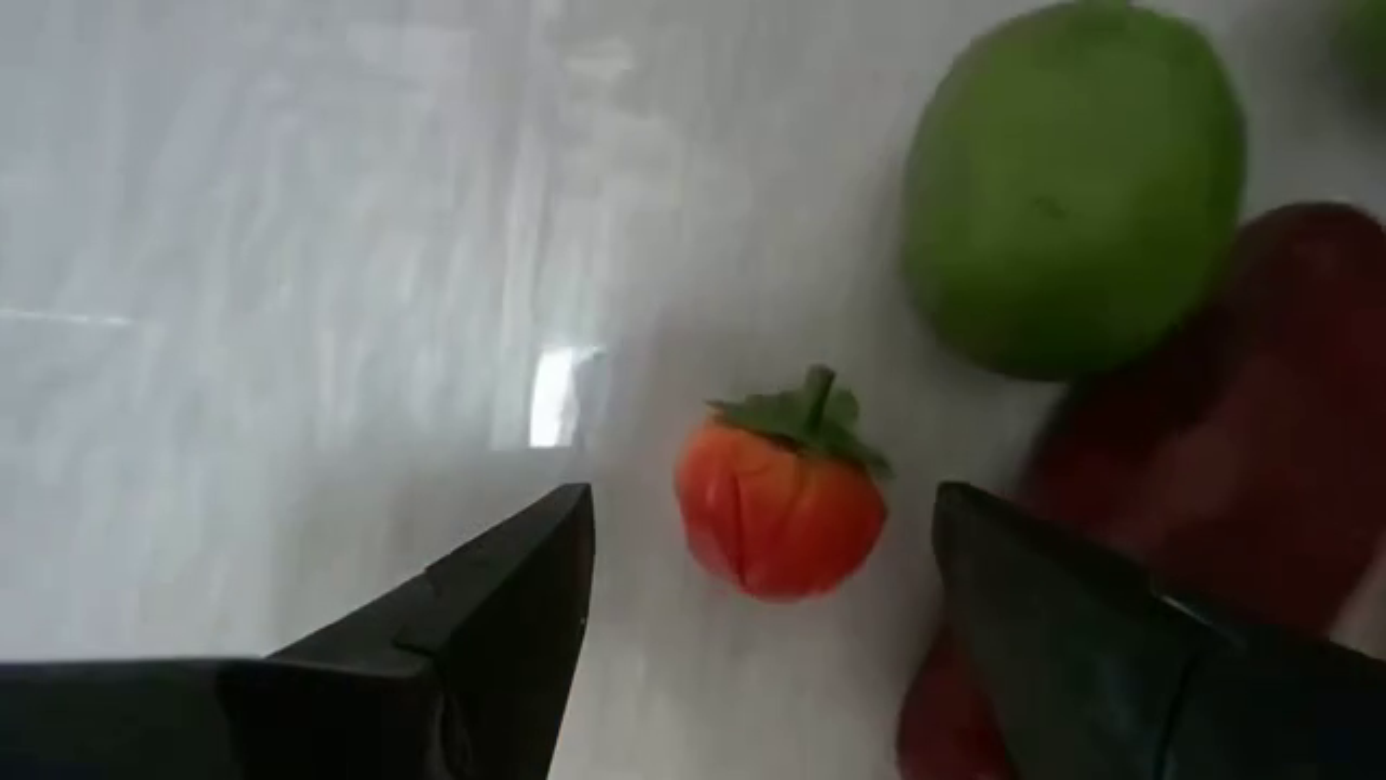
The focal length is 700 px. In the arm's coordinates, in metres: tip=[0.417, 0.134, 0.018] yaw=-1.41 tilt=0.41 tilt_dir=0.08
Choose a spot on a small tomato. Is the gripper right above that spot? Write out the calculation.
Small tomato: pixel (782, 505)
Where the gripper would land: (764, 519)
Offset right in the image ≈ 0.001 m
Offset up in the image ≈ 0.003 m
Image right, in the arm's axes = (cos(yaw), sin(yaw)) = (cos(-1.41), sin(-1.41)) = (0.160, -0.987)
Image up, in the arm's axes = (-sin(yaw), cos(yaw)) = (0.987, 0.160)
Move = offset right × image right + offset up × image up = 0.001 × (0.160, -0.987) + 0.003 × (0.987, 0.160) = (0.003, -0.001) m
Goal = tip + move = (0.417, 0.134) + (0.003, -0.001) = (0.420, 0.133) m
Length of the move = √(0.003² + (-0.001)²) = 0.003 m
Lined up (within 0.02 m)? 0.003 < 0.02, so yes
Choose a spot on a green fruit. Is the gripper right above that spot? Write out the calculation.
Green fruit: pixel (1075, 185)
Where the gripper would land: (764, 519)
Offset right in the image ≈ 0.036 m
Offset up in the image ≈ 0.043 m
Image right, in the arm's axes = (cos(yaw), sin(yaw)) = (cos(-1.41), sin(-1.41)) = (0.160, -0.987)
Image up, in the arm's axes = (-sin(yaw), cos(yaw)) = (0.987, 0.160)
Move = offset right × image right + offset up × image up = 0.036 × (0.160, -0.987) + 0.043 × (0.987, 0.160) = (0.048, -0.029) m
Goal = tip + move = (0.417, 0.134) + (0.048, -0.029) = (0.465, 0.105) m
Length of the move = √(0.048² + (-0.029)²) = 0.056 m
Lined up (within 0.02 m)? 0.056 ≥ 0.02, so no
